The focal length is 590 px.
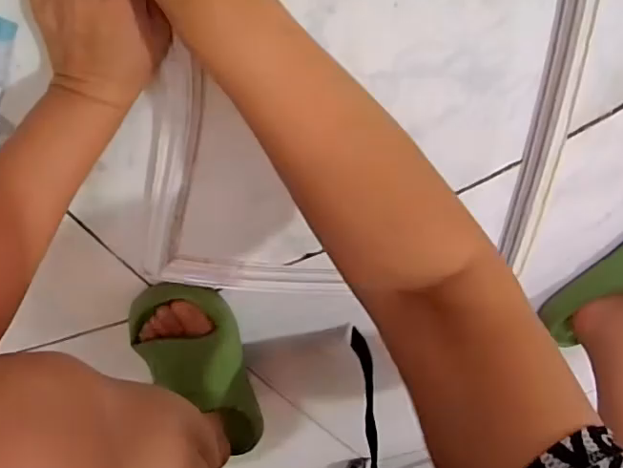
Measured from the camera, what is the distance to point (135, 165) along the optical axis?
451 millimetres

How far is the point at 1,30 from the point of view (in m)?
0.353

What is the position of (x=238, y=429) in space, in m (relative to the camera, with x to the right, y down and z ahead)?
(-0.071, 0.220, 0.630)

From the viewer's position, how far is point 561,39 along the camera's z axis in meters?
0.381

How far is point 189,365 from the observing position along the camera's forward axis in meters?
0.567

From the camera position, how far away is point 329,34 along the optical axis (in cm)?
37.6

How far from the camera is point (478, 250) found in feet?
0.967

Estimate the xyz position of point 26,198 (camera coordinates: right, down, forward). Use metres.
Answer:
(-0.167, -0.018, 0.319)

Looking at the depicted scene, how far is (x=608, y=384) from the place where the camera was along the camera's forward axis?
0.506m

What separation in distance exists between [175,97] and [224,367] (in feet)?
0.971

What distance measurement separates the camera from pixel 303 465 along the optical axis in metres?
0.896

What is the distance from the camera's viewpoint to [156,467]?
26.8 centimetres

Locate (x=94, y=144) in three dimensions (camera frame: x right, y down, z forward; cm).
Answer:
(-13.7, -5.5, 35.0)
